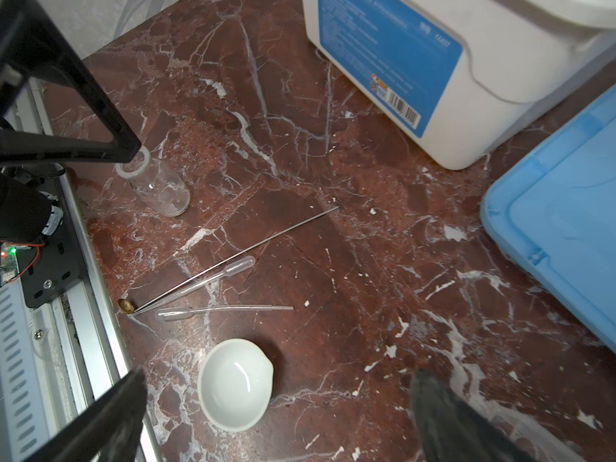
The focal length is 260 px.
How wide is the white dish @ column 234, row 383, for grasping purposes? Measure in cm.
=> For the white dish @ column 234, row 383, the width is 6.6 cm.
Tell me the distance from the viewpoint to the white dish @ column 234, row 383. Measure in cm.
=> The white dish @ column 234, row 383 lies at roughly 23.7 cm from the camera.
